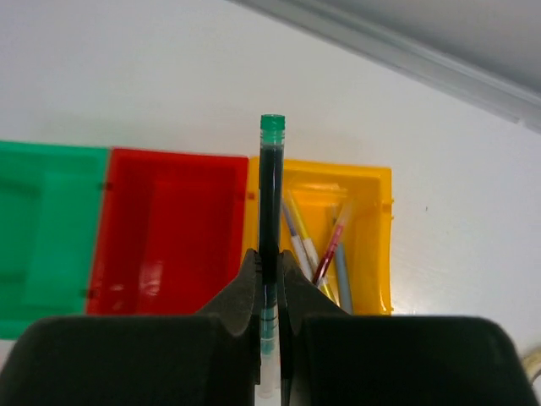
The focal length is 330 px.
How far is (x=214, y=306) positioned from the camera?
3.32 inches

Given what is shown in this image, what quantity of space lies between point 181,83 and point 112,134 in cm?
9.7

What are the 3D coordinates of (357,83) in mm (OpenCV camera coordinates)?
(94, -139, 377)

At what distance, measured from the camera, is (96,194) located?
35.8cm

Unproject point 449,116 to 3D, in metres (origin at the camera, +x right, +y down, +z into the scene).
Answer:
(0.195, -0.099, 0.368)

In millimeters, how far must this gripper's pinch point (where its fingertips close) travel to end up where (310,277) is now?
188

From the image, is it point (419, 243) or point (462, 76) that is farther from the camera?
point (462, 76)

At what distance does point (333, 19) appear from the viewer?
412 millimetres

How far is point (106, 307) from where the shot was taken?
27.3 cm

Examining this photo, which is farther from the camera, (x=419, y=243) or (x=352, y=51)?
(x=352, y=51)

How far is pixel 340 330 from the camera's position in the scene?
3.3cm

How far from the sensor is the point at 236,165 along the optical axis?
0.28 meters

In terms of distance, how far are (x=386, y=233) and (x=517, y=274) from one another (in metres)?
0.18

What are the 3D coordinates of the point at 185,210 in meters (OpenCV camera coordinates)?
(-0.094, 0.005, 0.350)

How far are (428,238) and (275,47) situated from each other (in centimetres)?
27.4

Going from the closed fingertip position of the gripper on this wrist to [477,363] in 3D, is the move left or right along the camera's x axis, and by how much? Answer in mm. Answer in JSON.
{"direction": "right", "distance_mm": 21}

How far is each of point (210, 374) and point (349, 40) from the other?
0.44 m

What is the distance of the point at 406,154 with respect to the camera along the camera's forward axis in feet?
1.19

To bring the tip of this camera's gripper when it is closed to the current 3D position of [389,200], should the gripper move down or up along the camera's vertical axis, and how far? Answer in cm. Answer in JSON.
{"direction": "up", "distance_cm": 2.8}

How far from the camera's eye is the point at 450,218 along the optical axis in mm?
349

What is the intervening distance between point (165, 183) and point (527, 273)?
0.39 meters

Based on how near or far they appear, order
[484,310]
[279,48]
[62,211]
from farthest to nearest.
[279,48]
[62,211]
[484,310]

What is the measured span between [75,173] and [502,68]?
1.616 feet

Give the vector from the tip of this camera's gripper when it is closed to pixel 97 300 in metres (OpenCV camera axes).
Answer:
(-0.140, 0.053, 0.115)

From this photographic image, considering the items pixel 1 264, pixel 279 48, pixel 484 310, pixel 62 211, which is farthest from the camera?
pixel 279 48

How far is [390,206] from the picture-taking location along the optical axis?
279 mm

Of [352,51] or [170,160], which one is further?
[352,51]
